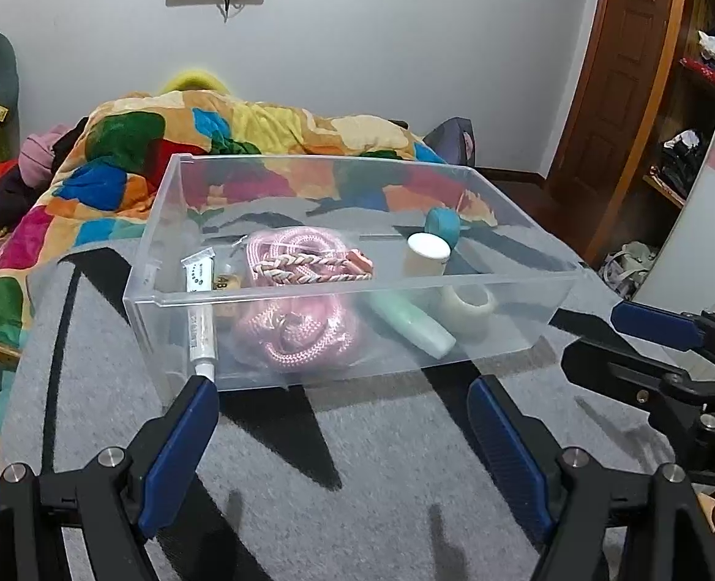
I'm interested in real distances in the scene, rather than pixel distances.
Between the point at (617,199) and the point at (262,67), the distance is 62 in.
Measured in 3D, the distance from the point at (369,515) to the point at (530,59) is 92 in.
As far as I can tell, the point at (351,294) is 6 in from the camera.
